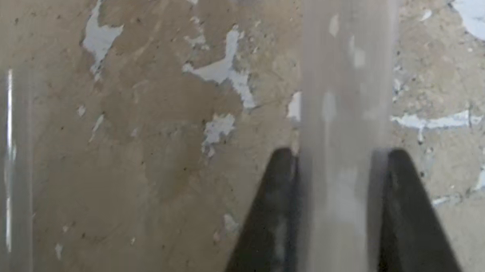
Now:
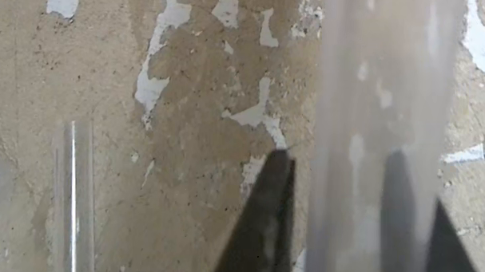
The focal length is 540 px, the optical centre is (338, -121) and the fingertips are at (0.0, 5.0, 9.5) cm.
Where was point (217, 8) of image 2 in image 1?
out of view
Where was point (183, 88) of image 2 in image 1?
[139, 39]
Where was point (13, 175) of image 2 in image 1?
out of view
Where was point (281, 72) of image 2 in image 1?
[251, 26]
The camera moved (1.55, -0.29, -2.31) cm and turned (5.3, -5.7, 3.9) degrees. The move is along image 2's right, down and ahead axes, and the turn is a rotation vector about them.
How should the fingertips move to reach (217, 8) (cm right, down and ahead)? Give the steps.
In image 1: out of view, so can't triangulate
Estimated depth ≈ 24.8 cm
Right of the camera ≈ -5.6 cm
Down from the camera ≈ 5.6 cm
From the fingertips = (right, down, depth) - fingertips = (-5.6, 5.6, 24.8) - (0.0, 5.0, 9.5) = (-5.6, 0.6, 15.3) cm
Between the fingers? no
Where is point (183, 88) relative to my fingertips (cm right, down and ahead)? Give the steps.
In image 1: (139, 39)
Lens distortion: small
With the camera's turn undone = (139, 39) rotated by (-5.3, 5.7, -3.9) degrees = (205, 101)
Disparity in x = 205 - 183 = 22 px
Pixels from centre = 205 - 338 = -133 px
Depth = (focal length * move right - pixels from centre * move ahead) / disparity = (540 * 1.55 - (-133) * (-2.31)) / 22 = (837 - 307.23) / 22 = 529.77 / 22 = 24.1 cm
Right of the camera ≈ -7.0 cm
Down from the camera ≈ 8.8 cm
From the fingertips = (right, down, depth) - fingertips = (-7.0, 8.8, 24.1) - (0.0, 5.0, 9.5) = (-7.0, 3.8, 14.6) cm
Between the fingers? no
